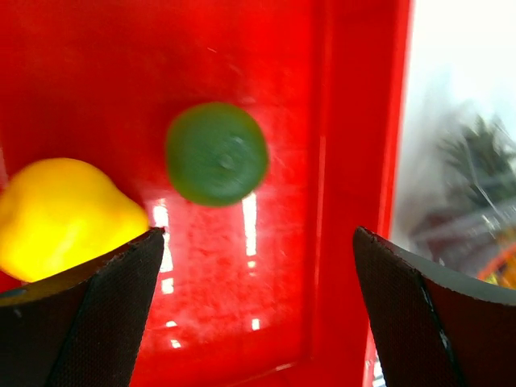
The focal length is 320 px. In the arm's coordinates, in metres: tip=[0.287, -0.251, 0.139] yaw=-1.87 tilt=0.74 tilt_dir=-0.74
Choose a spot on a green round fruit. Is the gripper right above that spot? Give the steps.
Green round fruit: at (216, 153)
Spot straight below the gripper: (218, 196)
Gap right in the image ~ -0.001 m
Gap up in the image ~ 0.029 m
Image right, in the arm's axes = (cos(yaw), sin(yaw)) = (cos(-1.87), sin(-1.87)) = (-0.295, -0.956)
Image up, in the arm's axes = (-sin(yaw), cos(yaw)) = (0.956, -0.295)
Move = gap right * image right + gap up * image up = -0.001 * (-0.295, -0.956) + 0.029 * (0.956, -0.295) = (0.028, -0.008) m
New position = tip + move = (0.287, -0.251) + (0.028, -0.008) = (0.315, -0.259) m
Distance to move = sqrt(0.028**2 + (-0.008)**2) = 0.029 m
Lined up (within 0.02 m)? 0.029 >= 0.02, so no
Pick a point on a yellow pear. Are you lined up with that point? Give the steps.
Yellow pear: at (60, 218)
Spot straight below the gripper: (218, 196)
Gap right in the image ~ -0.092 m
Gap up in the image ~ -0.003 m
Image right, in the arm's axes = (cos(yaw), sin(yaw)) = (cos(-1.87), sin(-1.87)) = (-0.295, -0.956)
Image up, in the arm's axes = (-sin(yaw), cos(yaw)) = (0.956, -0.295)
Move = gap right * image right + gap up * image up = -0.092 * (-0.295, -0.956) + (-0.003) * (0.956, -0.295) = (0.024, 0.089) m
New position = tip + move = (0.287, -0.251) + (0.024, 0.089) = (0.311, -0.162) m
Distance to move = sqrt(0.024**2 + 0.089**2) = 0.092 m
Lined up (within 0.02 m)? 0.092 >= 0.02, so no
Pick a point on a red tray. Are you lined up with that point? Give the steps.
Red tray: at (355, 121)
Spot straight below the gripper: (218, 196)
Gap right in the image ~ 0.116 m
Gap up in the image ~ 0.047 m
Image right, in the arm's axes = (cos(yaw), sin(yaw)) = (cos(-1.87), sin(-1.87)) = (-0.295, -0.956)
Image up, in the arm's axes = (-sin(yaw), cos(yaw)) = (0.956, -0.295)
Move = gap right * image right + gap up * image up = 0.116 * (-0.295, -0.956) + 0.047 * (0.956, -0.295) = (0.011, -0.125) m
New position = tip + move = (0.287, -0.251) + (0.011, -0.125) = (0.298, -0.376) m
Distance to move = sqrt(0.011**2 + (-0.125)**2) = 0.125 m
Lined up (within 0.02 m)? 0.125 >= 0.02, so no
